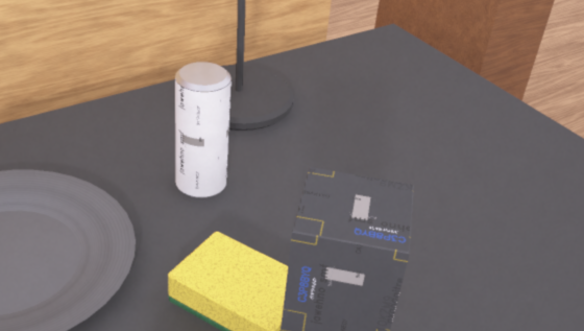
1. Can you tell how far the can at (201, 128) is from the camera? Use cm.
70.7 centimetres
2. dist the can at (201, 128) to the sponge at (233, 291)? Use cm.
17.3 centimetres
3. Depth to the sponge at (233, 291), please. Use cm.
61.4 centimetres
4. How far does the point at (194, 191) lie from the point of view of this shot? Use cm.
75.3 centimetres
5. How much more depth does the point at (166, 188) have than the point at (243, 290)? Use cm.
15.4 centimetres
